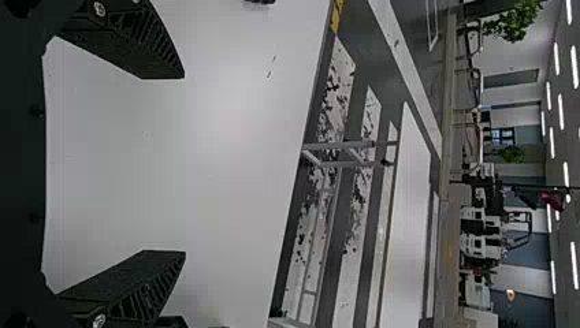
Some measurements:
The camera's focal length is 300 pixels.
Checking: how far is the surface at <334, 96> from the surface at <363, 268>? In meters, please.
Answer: approximately 1.633 meters
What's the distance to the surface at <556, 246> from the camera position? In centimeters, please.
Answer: approximately 882.2 centimeters
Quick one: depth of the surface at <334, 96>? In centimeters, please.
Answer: approximately 233.2 centimeters
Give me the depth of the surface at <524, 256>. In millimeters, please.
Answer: approximately 9424 millimeters
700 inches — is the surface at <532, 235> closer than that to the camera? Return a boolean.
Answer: true
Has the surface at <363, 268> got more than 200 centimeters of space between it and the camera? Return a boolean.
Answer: true
